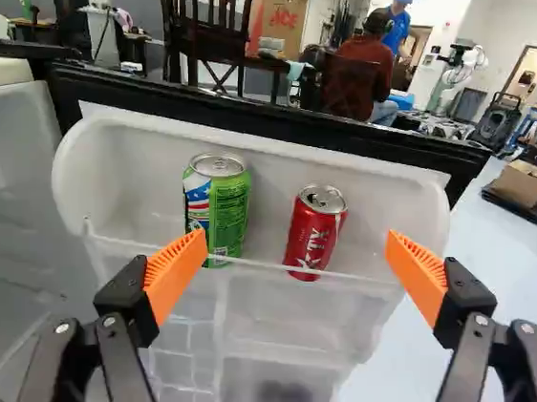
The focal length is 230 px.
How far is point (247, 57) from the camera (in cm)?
190.7
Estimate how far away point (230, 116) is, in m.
0.231
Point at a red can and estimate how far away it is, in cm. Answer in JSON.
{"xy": [315, 233], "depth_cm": 22.4}
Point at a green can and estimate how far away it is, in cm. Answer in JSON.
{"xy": [218, 206], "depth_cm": 20.6}
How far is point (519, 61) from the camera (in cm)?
547.8
